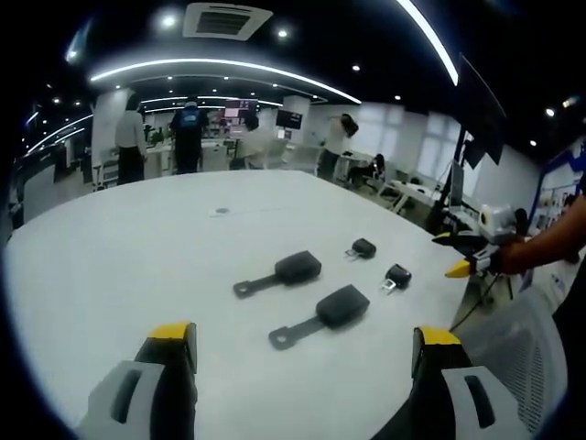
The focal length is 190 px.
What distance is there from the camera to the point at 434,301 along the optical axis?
33.0 cm

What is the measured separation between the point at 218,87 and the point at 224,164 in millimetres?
3496

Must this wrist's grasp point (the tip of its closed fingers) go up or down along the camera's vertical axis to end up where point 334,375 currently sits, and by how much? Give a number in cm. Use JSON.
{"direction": "down", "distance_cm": 11.1}

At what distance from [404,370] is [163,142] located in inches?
145.80

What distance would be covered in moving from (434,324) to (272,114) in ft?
22.382

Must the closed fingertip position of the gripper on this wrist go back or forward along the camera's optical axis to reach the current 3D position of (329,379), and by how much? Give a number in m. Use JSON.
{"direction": "forward", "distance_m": 0.070}

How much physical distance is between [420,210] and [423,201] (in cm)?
94.6

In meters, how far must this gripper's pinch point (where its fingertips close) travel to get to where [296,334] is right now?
0.145

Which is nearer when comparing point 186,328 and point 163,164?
point 186,328

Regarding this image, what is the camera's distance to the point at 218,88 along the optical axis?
3.969 metres

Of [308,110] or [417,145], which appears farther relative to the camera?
[308,110]

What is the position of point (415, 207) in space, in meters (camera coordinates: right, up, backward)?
(1.794, 0.460, -2.679)

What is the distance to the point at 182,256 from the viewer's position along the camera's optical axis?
1.082 feet

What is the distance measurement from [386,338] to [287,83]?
235.37 inches

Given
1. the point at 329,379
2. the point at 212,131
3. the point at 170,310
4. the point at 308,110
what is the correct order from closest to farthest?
the point at 329,379 < the point at 170,310 < the point at 212,131 < the point at 308,110

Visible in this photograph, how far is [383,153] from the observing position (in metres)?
4.594

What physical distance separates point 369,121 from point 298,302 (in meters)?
5.900

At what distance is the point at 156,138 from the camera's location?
2331mm

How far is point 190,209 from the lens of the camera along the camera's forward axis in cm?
51.0

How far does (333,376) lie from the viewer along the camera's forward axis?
0.623 feet

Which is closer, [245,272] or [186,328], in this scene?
[186,328]

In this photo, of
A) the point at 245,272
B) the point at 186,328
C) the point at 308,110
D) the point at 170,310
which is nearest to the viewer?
the point at 186,328

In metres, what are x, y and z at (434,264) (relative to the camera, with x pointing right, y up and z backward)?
(0.387, -0.081, -0.468)

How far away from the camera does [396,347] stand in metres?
0.231

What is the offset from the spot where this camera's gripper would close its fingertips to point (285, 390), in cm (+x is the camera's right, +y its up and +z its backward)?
(-2.2, -11.3, -5.0)

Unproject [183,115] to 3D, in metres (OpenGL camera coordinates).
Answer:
(-1.558, 1.602, -1.829)

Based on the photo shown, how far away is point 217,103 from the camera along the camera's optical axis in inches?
168.01
